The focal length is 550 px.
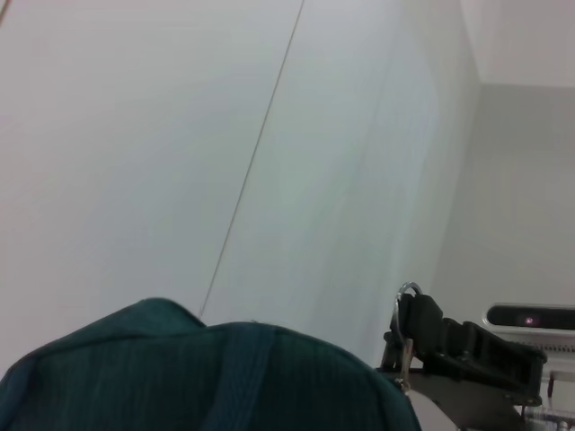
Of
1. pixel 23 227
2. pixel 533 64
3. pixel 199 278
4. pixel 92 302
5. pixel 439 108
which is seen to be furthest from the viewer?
pixel 533 64

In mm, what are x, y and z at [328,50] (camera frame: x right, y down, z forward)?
(71, -258, 845)

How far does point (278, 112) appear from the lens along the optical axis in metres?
0.756

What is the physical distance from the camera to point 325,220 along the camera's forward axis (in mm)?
925

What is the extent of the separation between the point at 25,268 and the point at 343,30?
61.7 cm

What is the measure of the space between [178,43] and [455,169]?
1.117 meters

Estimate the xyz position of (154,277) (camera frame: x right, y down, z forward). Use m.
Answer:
(-0.141, 0.066, 0.608)

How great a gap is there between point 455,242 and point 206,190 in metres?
1.044

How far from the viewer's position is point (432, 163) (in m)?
1.350

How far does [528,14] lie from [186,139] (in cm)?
126.7

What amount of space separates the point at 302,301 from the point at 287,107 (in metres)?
0.323

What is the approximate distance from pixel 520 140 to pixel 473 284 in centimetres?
44.2

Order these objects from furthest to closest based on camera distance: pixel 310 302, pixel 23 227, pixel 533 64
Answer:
1. pixel 533 64
2. pixel 310 302
3. pixel 23 227

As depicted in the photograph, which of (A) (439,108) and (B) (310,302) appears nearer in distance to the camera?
(B) (310,302)

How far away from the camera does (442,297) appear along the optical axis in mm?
1482

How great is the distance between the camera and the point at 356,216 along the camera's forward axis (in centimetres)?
102.3

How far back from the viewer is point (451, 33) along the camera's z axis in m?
1.311

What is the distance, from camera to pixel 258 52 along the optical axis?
27.50 inches

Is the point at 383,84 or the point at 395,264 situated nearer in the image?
the point at 383,84

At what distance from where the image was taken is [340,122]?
0.911 m

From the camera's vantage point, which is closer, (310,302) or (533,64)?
(310,302)

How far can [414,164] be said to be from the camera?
124.4 cm

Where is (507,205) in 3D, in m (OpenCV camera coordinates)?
(0.618, -0.035, 1.515)
